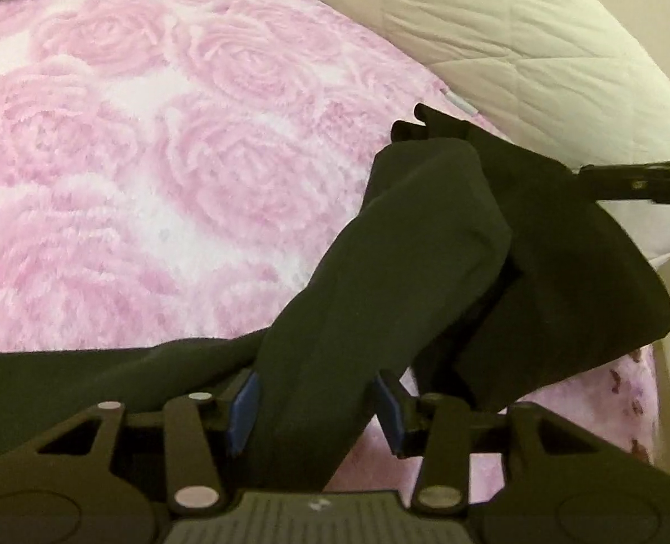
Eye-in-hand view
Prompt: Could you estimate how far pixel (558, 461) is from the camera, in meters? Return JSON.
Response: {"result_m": 0.066}

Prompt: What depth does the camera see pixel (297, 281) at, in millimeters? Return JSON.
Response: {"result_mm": 235}

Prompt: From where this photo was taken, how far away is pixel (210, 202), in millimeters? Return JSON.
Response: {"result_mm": 233}

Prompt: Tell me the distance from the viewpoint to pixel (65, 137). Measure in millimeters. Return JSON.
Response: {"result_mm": 203}

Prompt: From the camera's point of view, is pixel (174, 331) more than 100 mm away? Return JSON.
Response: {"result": true}

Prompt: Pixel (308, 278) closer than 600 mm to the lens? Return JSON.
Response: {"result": true}

